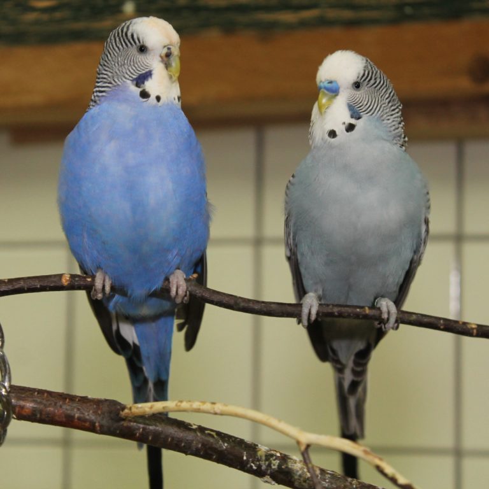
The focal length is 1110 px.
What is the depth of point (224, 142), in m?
0.622
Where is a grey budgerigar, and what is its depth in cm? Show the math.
Location: (354, 223)
Opposite edges: (348, 474), (358, 54)
Size in pixels = √((358 − 348)² + (474 − 54)²) = 420 px
Real size ≈ 17.0 cm
Depth = focal length × real size ÷ size in pixels = 1110 × 17.0 ÷ 420 = 44.9 cm
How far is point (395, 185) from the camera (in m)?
0.439
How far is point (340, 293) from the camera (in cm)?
47.2
